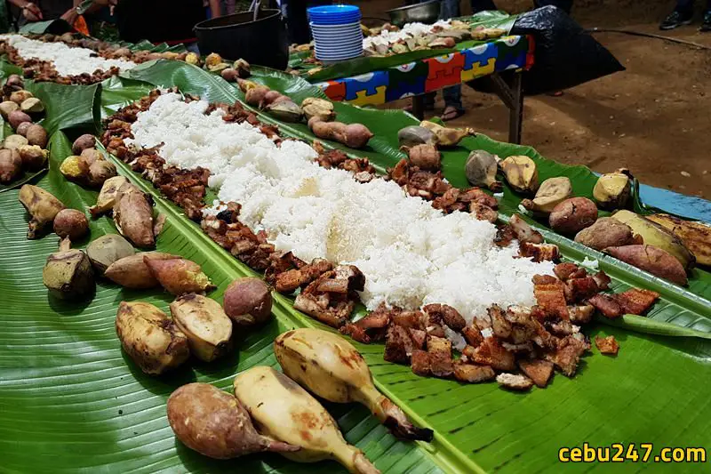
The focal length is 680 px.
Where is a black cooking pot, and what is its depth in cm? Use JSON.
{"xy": [246, 38], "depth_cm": 204.5}
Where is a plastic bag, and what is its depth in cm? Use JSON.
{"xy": [557, 53], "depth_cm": 241.9}
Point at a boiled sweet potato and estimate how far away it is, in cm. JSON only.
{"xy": [651, 261], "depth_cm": 97.3}
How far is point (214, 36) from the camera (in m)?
2.084
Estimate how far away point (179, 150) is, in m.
1.401
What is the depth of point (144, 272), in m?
1.004
